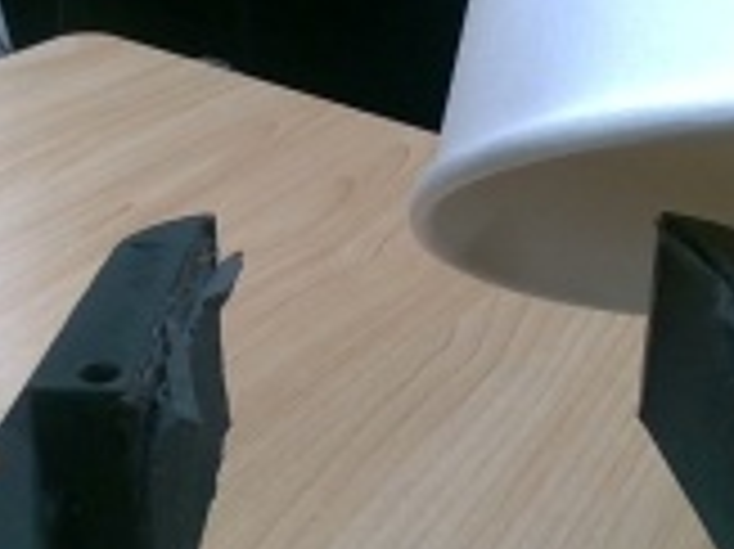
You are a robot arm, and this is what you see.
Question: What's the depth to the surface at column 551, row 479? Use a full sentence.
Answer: The z-distance from the camera to the surface at column 551, row 479 is 282 mm.

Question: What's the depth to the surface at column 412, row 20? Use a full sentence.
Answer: The z-distance from the camera to the surface at column 412, row 20 is 1329 mm.

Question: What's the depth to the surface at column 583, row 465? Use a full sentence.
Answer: The z-distance from the camera to the surface at column 583, row 465 is 287 mm.

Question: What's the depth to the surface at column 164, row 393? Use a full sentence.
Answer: The z-distance from the camera to the surface at column 164, row 393 is 80 mm.

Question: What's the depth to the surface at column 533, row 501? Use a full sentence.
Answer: The z-distance from the camera to the surface at column 533, row 501 is 275 mm.

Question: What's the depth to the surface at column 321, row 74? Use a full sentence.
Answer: The z-distance from the camera to the surface at column 321, row 74 is 1462 mm.

